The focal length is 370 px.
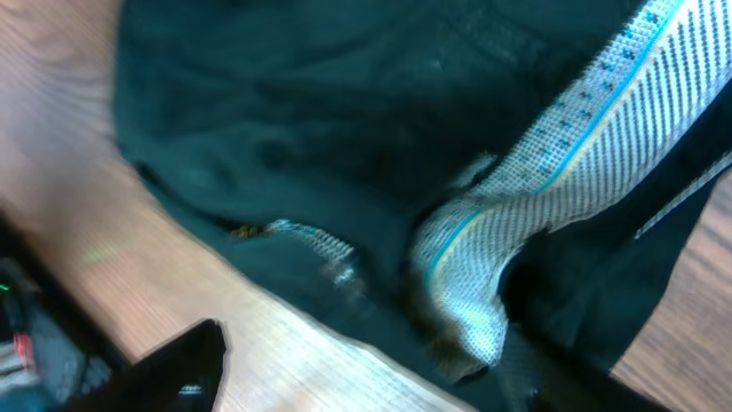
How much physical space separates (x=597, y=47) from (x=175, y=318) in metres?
0.31

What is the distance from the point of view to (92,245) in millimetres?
313

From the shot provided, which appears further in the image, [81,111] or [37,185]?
[37,185]

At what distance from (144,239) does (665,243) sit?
31.4 centimetres

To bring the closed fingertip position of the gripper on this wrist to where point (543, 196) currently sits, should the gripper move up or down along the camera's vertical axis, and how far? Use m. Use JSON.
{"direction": "up", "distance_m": 0.038}

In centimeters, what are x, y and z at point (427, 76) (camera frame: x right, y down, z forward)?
(2.7, -5.4, 15.6)

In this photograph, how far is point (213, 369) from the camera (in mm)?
88

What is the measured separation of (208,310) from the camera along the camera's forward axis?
0.27 meters

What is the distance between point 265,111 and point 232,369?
0.19 metres

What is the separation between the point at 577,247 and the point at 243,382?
23.8 centimetres

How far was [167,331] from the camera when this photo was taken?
293 mm

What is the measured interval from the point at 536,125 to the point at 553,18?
3.8 centimetres

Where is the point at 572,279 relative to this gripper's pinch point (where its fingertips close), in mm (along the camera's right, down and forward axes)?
(81, -6, 47)

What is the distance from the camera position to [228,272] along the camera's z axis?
0.25m

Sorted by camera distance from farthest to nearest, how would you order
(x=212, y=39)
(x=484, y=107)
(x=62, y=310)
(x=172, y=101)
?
(x=62, y=310) > (x=172, y=101) > (x=212, y=39) > (x=484, y=107)

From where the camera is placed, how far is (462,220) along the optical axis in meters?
0.15

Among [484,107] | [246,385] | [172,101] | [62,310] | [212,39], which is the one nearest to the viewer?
[484,107]

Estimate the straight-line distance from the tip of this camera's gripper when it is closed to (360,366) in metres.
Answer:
0.14

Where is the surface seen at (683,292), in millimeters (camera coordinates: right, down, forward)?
(126, 35, 145)

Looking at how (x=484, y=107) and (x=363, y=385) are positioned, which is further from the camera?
(x=363, y=385)

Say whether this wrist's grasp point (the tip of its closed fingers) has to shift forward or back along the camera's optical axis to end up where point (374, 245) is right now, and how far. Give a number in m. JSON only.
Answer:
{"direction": "forward", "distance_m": 0.078}

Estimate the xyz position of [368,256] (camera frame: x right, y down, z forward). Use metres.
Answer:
(0.003, 0.025, 0.174)

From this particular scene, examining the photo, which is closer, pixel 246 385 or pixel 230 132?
pixel 230 132

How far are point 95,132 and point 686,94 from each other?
350mm

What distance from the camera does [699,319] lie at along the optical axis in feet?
0.47

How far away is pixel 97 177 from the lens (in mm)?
291

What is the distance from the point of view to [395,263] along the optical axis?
6.69 inches
